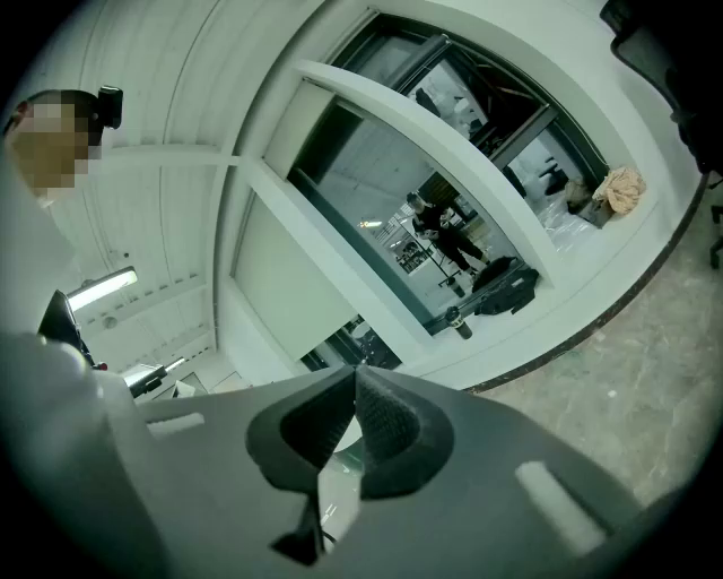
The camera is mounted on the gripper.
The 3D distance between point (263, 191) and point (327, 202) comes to 50.7 cm.
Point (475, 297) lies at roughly 97.8 cm from the camera.
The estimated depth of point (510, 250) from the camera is 89.5 cm.
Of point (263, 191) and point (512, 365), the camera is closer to point (512, 365).
